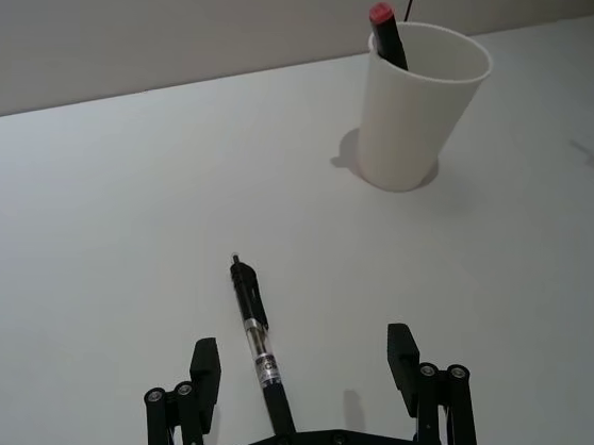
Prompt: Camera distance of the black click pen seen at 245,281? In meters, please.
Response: About 0.285 meters.

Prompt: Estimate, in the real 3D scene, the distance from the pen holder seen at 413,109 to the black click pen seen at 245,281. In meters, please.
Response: Around 0.167 meters, point to point.

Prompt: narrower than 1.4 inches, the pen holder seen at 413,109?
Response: no

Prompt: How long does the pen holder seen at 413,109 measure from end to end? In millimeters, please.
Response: About 129 millimeters, I think.

